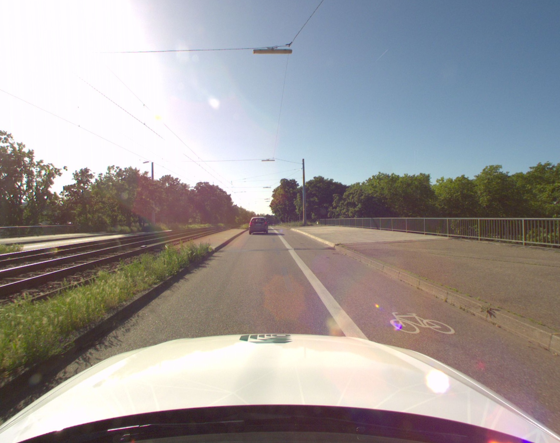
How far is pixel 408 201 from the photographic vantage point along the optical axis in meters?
60.9

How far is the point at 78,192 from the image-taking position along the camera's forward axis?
44218 millimetres

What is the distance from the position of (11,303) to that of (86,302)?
976 millimetres

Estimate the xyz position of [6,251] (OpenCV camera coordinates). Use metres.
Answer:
(-10.73, 1.15, 11.57)

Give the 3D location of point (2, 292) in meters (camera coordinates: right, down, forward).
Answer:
(-4.84, 1.22, 5.14)

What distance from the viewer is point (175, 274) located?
767 centimetres

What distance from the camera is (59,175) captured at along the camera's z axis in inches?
2271

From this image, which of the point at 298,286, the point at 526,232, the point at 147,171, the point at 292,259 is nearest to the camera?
the point at 298,286

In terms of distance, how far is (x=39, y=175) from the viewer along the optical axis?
56890mm

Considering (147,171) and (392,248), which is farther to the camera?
(147,171)

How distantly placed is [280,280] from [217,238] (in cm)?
1258

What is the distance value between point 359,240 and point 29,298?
14.1m

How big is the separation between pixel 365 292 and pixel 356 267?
3.01 m

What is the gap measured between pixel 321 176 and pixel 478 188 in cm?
2945

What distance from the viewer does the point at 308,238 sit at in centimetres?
2059

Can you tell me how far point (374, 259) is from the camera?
9712 millimetres

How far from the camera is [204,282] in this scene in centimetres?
722

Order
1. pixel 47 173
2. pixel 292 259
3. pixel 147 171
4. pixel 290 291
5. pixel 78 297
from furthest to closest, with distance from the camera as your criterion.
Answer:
pixel 47 173
pixel 147 171
pixel 292 259
pixel 290 291
pixel 78 297

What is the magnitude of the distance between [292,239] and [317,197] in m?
44.4

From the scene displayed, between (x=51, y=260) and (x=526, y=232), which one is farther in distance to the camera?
(x=526, y=232)

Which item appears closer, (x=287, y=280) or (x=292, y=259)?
(x=287, y=280)

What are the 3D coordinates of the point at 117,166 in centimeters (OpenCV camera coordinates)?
(-2241, -751, 4135)

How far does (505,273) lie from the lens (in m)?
7.05
